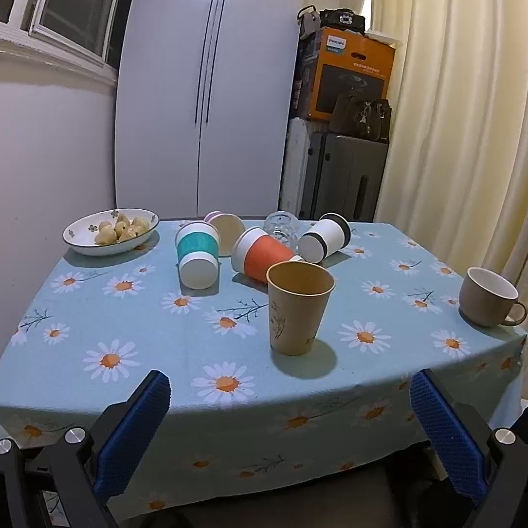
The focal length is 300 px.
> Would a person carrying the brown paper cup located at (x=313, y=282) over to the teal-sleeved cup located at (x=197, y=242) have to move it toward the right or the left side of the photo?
Left.
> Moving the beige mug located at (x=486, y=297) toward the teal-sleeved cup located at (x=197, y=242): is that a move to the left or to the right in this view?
Left.
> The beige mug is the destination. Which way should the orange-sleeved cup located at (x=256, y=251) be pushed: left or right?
Right.
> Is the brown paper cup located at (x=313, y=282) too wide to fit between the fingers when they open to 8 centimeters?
No.
